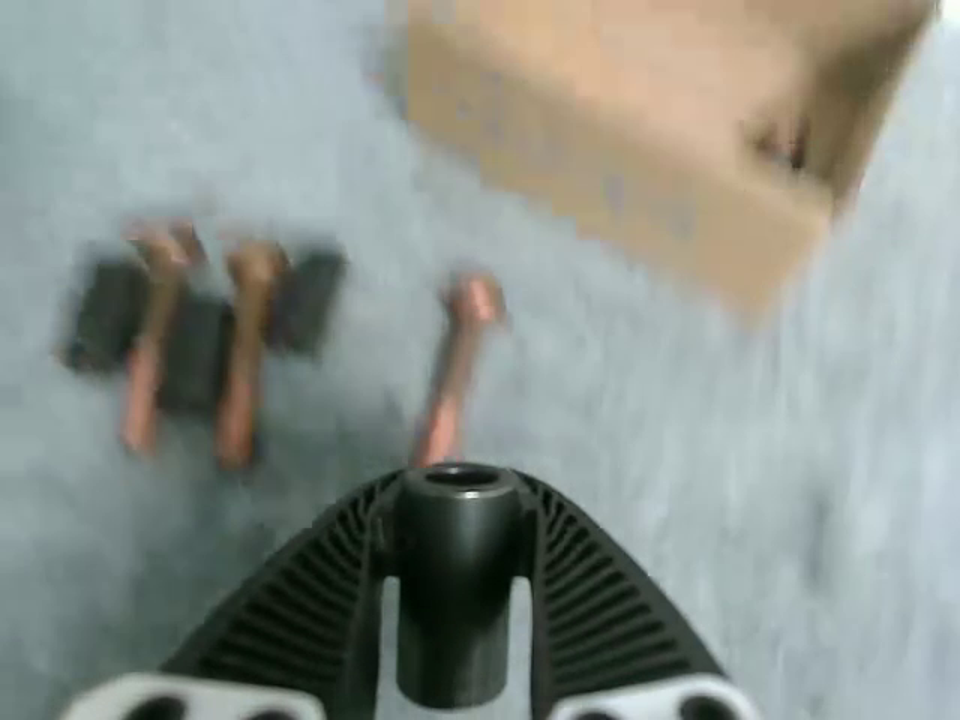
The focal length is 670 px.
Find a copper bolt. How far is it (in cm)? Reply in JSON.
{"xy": [258, 263], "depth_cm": 21.1}
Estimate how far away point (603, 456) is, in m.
0.204
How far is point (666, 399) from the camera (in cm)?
21.6
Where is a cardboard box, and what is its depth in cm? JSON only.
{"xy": [531, 89], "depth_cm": 21.3}
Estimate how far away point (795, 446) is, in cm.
21.2
